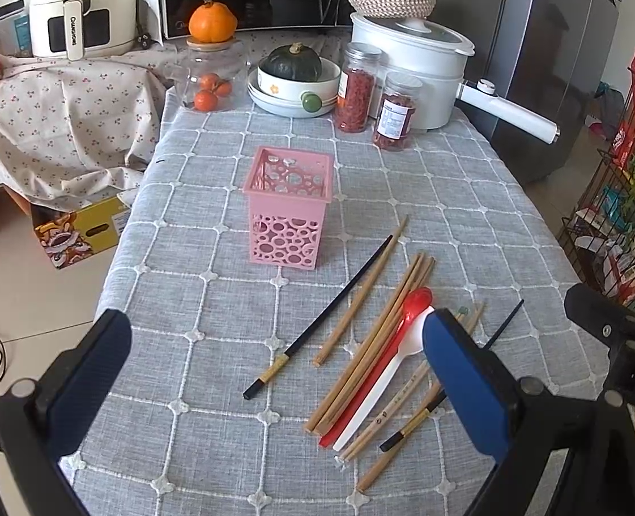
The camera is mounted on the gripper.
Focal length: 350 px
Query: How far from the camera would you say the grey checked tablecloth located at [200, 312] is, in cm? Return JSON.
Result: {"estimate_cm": 31.2}
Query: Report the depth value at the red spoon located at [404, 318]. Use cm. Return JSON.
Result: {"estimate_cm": 32.6}
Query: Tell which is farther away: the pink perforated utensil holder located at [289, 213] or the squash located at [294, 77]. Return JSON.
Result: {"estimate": "squash"}
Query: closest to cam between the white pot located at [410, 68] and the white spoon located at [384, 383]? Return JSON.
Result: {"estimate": "white spoon"}
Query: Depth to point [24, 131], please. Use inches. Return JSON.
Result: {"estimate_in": 17.8}
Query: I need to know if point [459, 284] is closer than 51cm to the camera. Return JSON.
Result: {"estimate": true}
